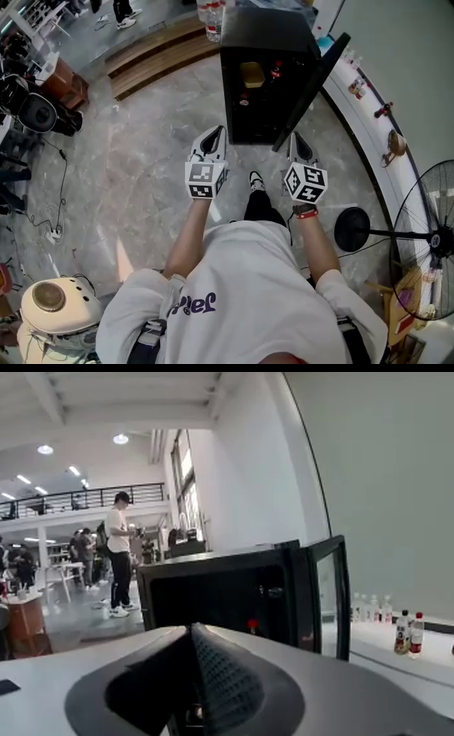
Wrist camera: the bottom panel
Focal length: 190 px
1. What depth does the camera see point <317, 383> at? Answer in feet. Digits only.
4.2
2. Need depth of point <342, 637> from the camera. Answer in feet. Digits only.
2.3
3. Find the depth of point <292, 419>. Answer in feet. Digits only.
4.9
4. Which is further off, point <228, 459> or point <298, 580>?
point <228, 459>
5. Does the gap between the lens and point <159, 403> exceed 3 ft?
yes
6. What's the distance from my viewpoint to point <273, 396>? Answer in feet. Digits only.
4.8
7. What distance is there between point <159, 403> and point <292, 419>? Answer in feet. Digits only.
6.2
